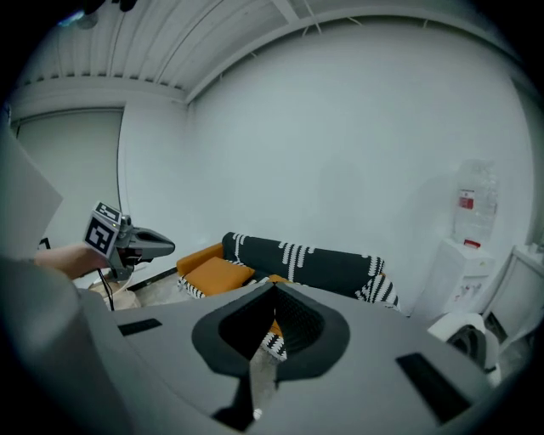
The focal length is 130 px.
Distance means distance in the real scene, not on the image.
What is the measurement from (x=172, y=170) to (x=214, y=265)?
148.4 centimetres

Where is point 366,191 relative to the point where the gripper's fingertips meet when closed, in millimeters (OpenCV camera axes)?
(579, -224, 588)

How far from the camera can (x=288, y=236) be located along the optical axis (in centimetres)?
106.2

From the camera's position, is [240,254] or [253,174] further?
[240,254]

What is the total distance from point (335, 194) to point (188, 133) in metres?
2.164

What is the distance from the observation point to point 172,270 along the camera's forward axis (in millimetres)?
1542

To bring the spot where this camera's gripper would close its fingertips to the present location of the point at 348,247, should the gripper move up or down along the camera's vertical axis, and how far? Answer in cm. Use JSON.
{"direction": "down", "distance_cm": 15.1}

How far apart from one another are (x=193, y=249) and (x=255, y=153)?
68.10 inches

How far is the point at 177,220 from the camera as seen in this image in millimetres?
1583

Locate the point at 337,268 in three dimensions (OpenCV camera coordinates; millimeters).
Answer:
(432, 351, 815)

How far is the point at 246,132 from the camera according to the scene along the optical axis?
3.526 feet

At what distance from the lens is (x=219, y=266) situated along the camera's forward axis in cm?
100.5

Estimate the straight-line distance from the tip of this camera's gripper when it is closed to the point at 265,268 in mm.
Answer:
1093

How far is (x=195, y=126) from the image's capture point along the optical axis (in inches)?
58.60

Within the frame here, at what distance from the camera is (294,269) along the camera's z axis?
3.205 ft

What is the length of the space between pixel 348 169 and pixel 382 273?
2.414 feet

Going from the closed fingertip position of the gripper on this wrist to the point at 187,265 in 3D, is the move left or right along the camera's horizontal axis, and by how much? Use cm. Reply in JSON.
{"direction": "left", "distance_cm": 81.5}

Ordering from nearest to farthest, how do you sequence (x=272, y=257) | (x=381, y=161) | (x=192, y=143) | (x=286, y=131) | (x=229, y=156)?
1. (x=381, y=161)
2. (x=286, y=131)
3. (x=272, y=257)
4. (x=229, y=156)
5. (x=192, y=143)

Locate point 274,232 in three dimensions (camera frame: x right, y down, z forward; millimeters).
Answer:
(-2, 120, 1125)

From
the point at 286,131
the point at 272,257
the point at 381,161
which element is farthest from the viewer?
the point at 272,257

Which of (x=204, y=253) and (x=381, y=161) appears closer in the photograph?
(x=381, y=161)

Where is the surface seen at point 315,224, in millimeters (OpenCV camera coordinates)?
(299, 44, 920)

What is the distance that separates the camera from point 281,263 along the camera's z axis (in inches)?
40.73

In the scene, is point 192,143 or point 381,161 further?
point 192,143

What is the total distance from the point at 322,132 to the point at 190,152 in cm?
187.8

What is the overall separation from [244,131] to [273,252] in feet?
3.857

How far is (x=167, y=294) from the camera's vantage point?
1135 mm
